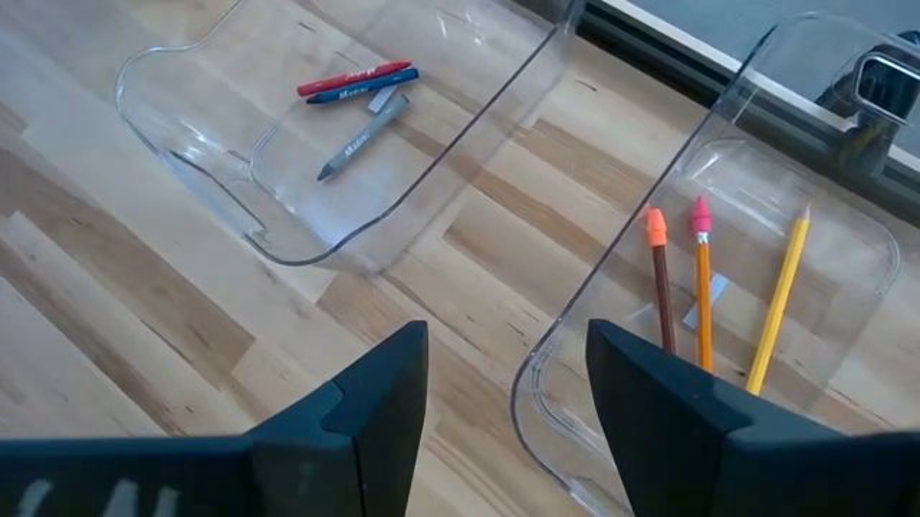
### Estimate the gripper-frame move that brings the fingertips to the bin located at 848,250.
Right: 23.8 centimetres, down: 4.5 centimetres, forward: 19.1 centimetres.

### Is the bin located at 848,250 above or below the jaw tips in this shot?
Above.

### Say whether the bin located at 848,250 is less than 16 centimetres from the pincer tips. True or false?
False.

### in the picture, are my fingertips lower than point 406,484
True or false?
False.

